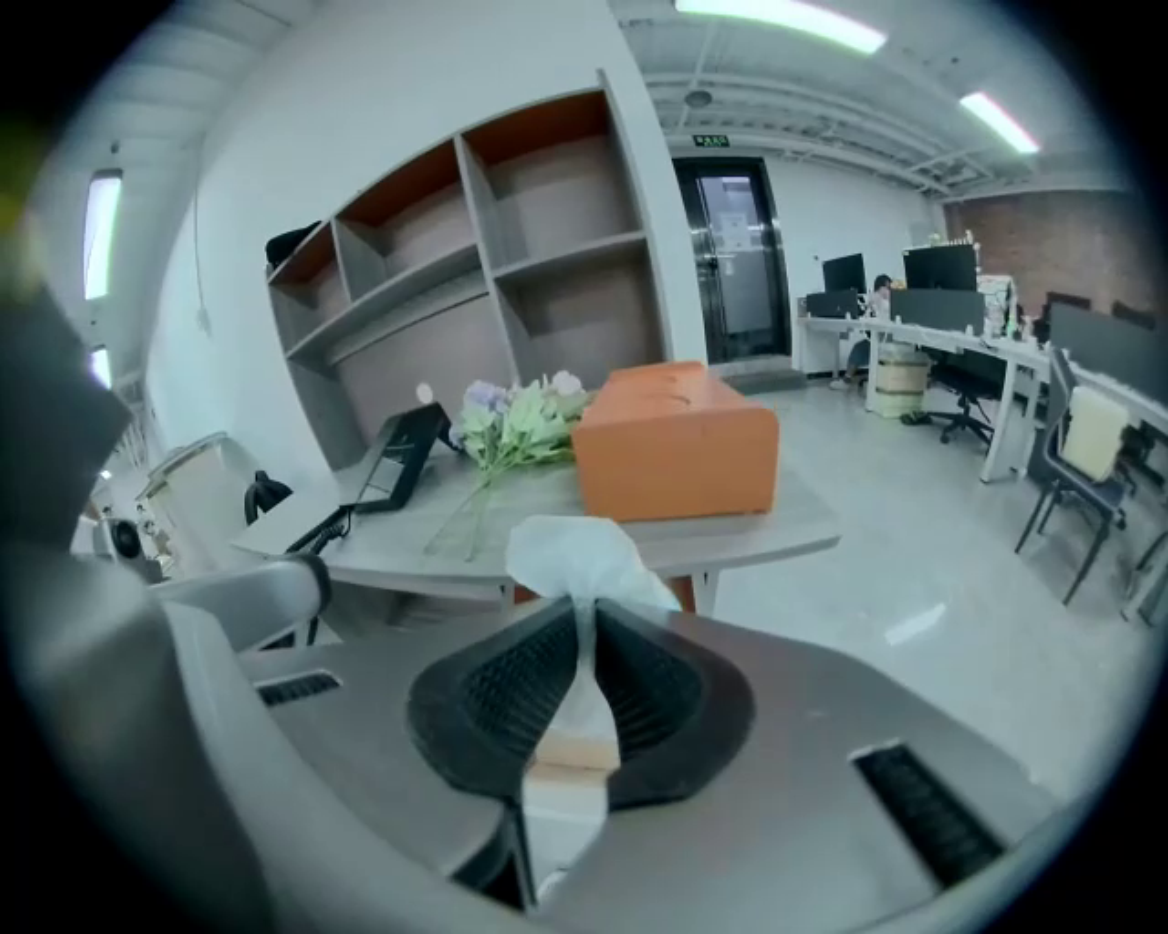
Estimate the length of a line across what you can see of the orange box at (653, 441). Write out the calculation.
Actual size ≈ 14.5 cm
Opposite edges: (574, 447), (778, 433)
Apparent size = √((778 - 574)² + (447 - 433)²) = 204 px
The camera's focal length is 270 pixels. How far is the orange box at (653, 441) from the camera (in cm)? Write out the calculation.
Depth = focal length × actual size / apparent size = 270 × 14.5 / 204 = 19.2 cm
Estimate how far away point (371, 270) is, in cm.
44.2
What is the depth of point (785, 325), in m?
2.68
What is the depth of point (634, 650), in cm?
7.8
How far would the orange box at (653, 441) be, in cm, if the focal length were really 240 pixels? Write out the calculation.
Depth = focal length × actual size / apparent size = 240 × 14.5 / 204 = 17.1 cm
